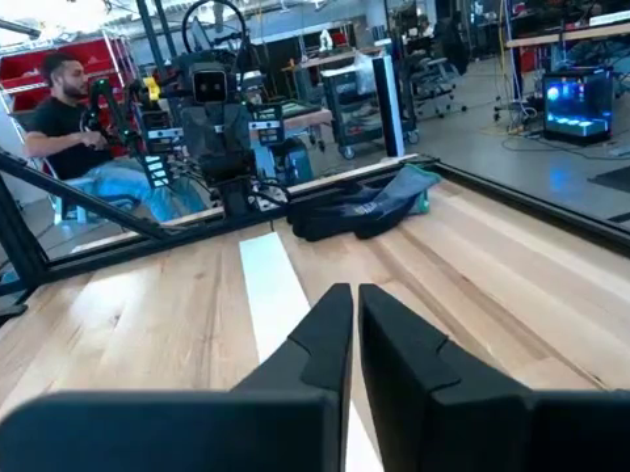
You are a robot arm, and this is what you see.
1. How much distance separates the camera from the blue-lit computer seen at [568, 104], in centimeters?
314.2
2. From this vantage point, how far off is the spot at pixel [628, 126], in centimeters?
305.8
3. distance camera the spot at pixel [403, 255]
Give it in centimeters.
51.0
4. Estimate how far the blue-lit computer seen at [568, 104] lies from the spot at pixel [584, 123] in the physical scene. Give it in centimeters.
24.4
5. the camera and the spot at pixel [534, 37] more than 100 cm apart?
yep
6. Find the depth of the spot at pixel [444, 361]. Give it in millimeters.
66
